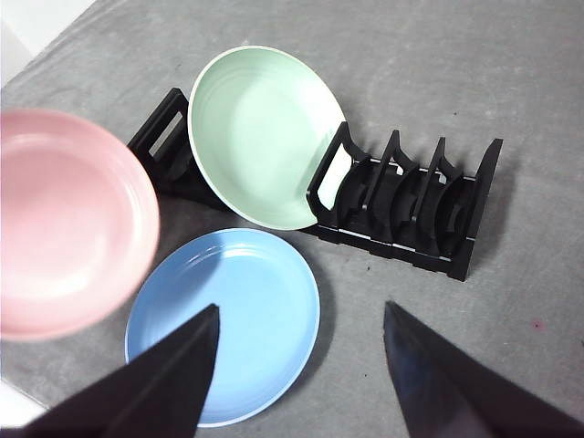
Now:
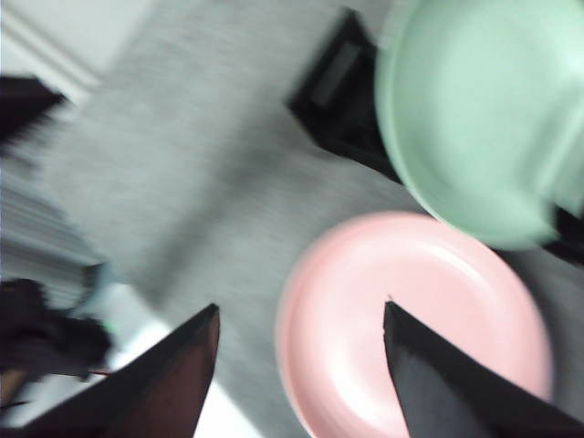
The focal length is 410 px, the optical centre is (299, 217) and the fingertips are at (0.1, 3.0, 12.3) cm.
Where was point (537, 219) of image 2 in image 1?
[309, 214]
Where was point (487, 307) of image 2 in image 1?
[286, 283]
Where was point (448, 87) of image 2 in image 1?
[241, 130]
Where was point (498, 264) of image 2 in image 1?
[289, 248]
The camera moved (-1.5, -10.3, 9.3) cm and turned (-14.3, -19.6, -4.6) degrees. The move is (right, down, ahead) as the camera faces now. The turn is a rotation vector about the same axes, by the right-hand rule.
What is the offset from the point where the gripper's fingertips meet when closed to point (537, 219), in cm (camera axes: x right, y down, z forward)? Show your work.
Same point in image 1: (309, 214)
Lens distortion: small
Without the rotation = (309, 214) rotated by (14.3, 19.6, 4.6) degrees = (465, 111)
Shift in y = 111 - 219 = -108 px
Pixels from centre = 111 - 217 = -106 px
Depth = (focal length * move down - pixels from centre * move ahead) / shift = (410 * (-10.3) - (-106) * 9.3) / (-108) = (-4223 - (-985.8)) / (-108) = -3237.2 / (-108) = 30.0 cm
Right of the camera ~ 17.3 cm
Down from the camera ~ 0.1 cm
From the fingertips = (right, down, depth) - fingertips = (17.3, 0.1, 30.0) - (0.1, 3.0, 12.3) = (17.2, -2.9, 17.7) cm
Would closing now pinch that exact spot? no
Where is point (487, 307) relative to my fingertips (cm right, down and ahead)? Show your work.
Same point in image 1: (286, 283)
Lens distortion: small
Without the rotation = (286, 283) rotated by (14.3, 19.6, 4.6) degrees = (429, 184)
Shift in y = 184 - 307 = -123 px
Pixels from centre = 184 - 217 = -33 px
Depth = (focal length * move down - pixels from centre * move ahead) / shift = (410 * (-10.3) - (-33) * 9.3) / (-123) = (-4223 - (-306.9)) / (-123) = -3916.1 / (-123) = 31.8 cm
Right of the camera = (x - centre x) * depth / focal length = (487 - 299) * 31.8 / 410 = 14.6 cm
Down from the camera = (y - centre y) * depth / focal length = (307 - 217) * 31.8 / 410 = 7.0 cm
From the fingertips = (right, down, depth) - fingertips = (14.6, 7.0, 31.8) - (0.1, 3.0, 12.3) = (14.5, 4.0, 19.5) cm
Would closing now pinch that exact spot? no
